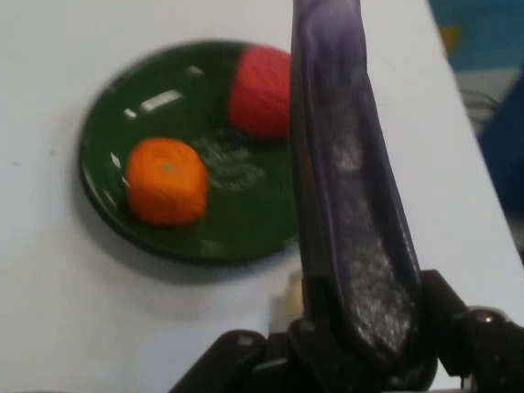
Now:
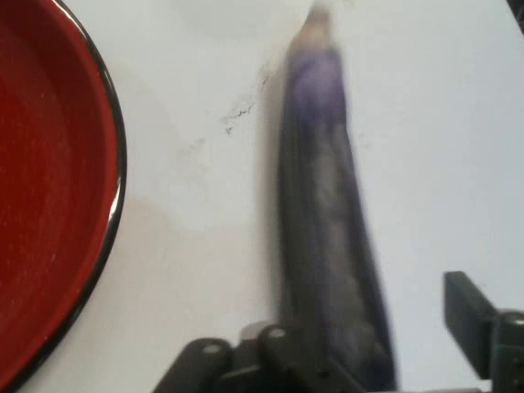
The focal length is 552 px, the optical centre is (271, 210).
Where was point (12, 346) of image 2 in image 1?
out of view
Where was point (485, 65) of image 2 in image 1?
out of view
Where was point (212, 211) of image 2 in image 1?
out of view
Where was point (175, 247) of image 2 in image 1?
out of view
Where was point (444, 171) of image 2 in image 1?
out of view
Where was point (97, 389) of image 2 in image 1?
out of view
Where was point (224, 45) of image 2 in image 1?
out of view
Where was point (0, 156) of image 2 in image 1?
out of view
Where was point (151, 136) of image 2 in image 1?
out of view
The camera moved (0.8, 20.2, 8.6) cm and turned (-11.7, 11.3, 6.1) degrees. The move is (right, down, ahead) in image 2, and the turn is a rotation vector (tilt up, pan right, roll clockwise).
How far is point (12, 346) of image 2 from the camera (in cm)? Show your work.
Match in image 1: out of view, so can't triangulate
Depth by eye ≈ 21.9 cm
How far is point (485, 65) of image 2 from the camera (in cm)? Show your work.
Match in image 1: out of view, so can't triangulate
Depth by eye ≈ 33.7 cm
